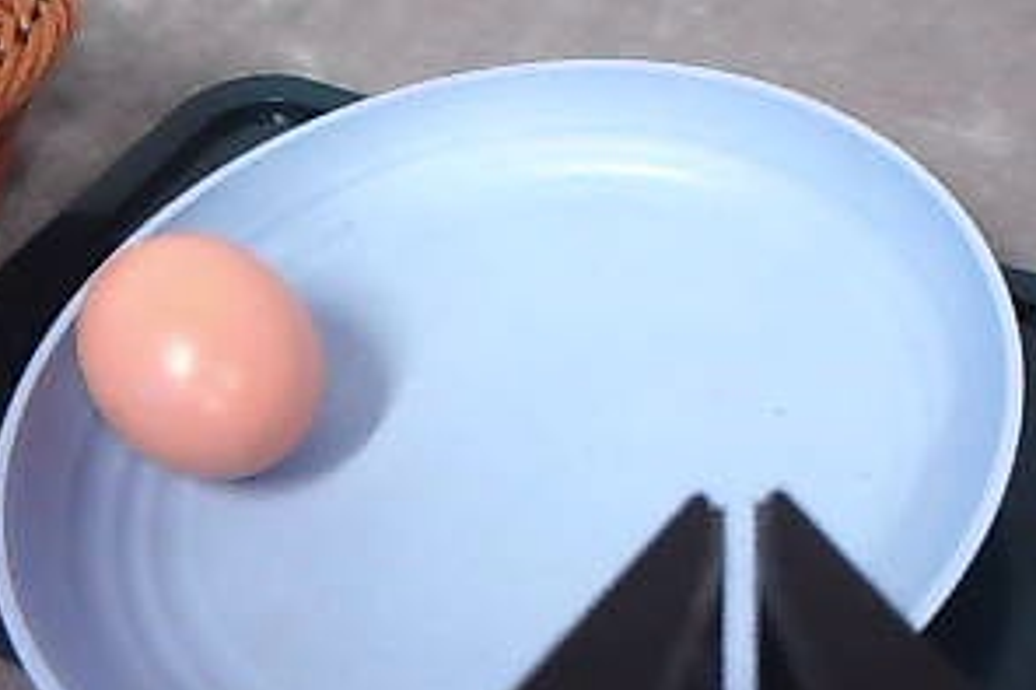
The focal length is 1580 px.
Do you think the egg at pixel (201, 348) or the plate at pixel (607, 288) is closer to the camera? The egg is nearer the lens.
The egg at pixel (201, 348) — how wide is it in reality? I'd estimate 2.1 inches.
